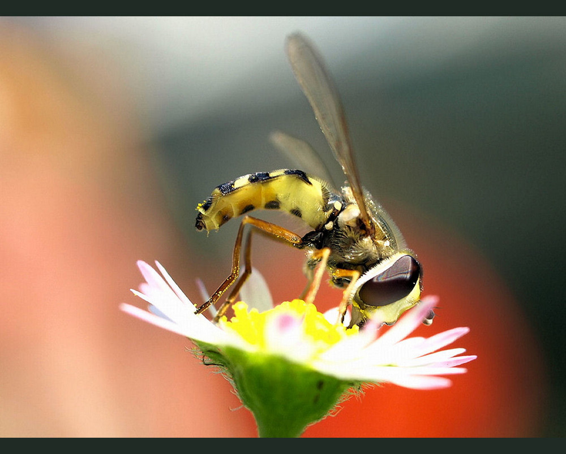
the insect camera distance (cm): 4.3
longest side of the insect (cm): 1.2
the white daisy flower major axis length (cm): 1.2
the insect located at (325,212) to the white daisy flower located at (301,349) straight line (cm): 1.0
